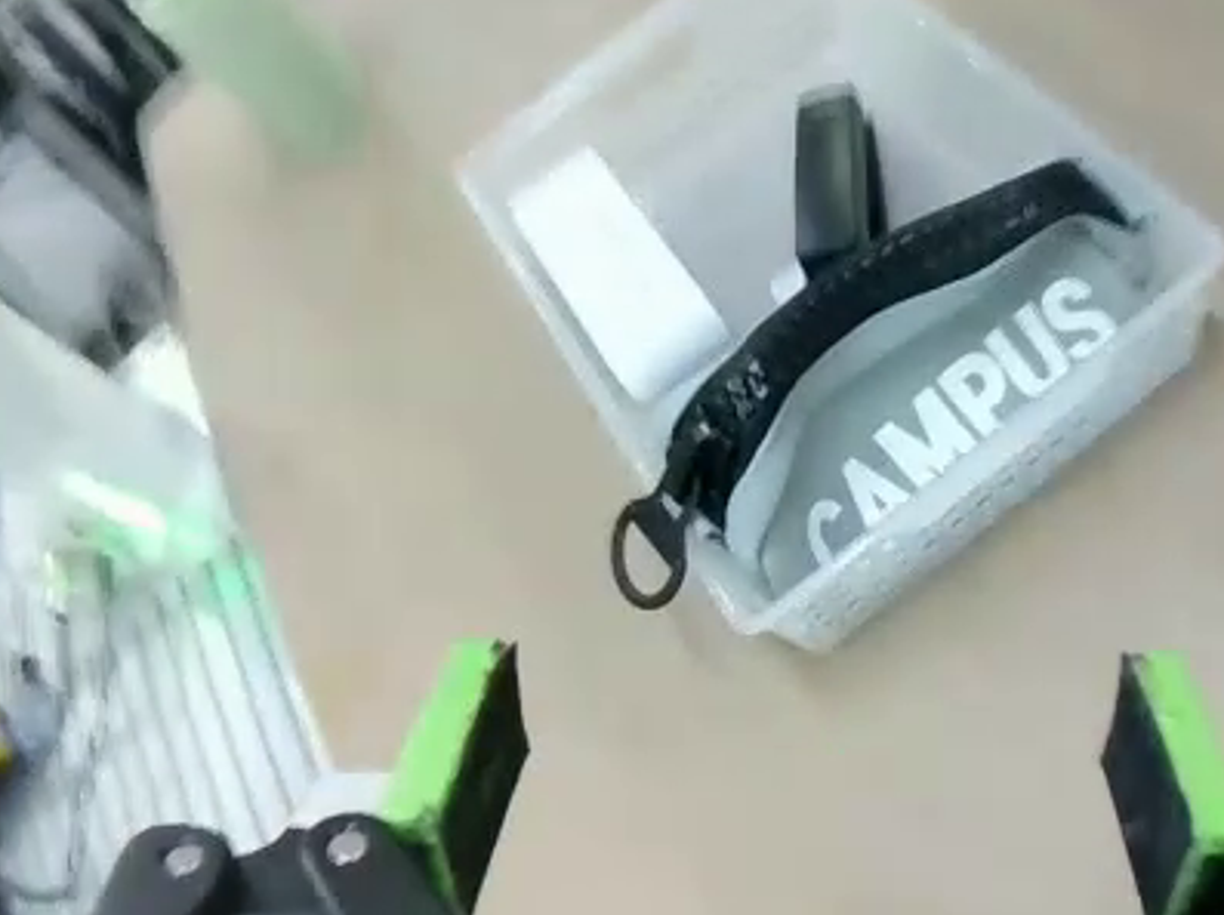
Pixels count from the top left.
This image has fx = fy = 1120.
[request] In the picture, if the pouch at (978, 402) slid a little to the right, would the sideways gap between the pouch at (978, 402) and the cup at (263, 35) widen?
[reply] yes
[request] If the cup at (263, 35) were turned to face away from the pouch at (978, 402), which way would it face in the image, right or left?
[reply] left
